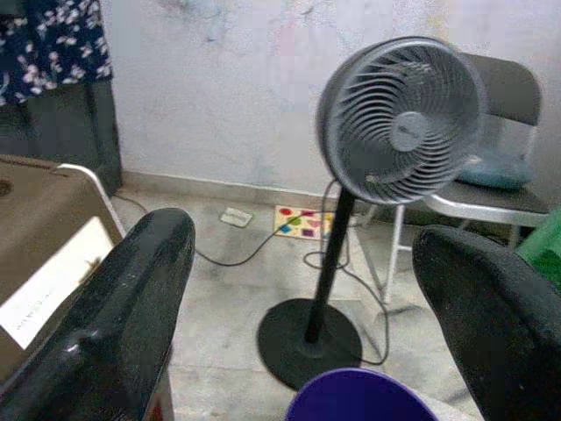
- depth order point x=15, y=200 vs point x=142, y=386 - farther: point x=15, y=200
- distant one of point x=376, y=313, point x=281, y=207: point x=281, y=207
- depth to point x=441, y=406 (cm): 87.5
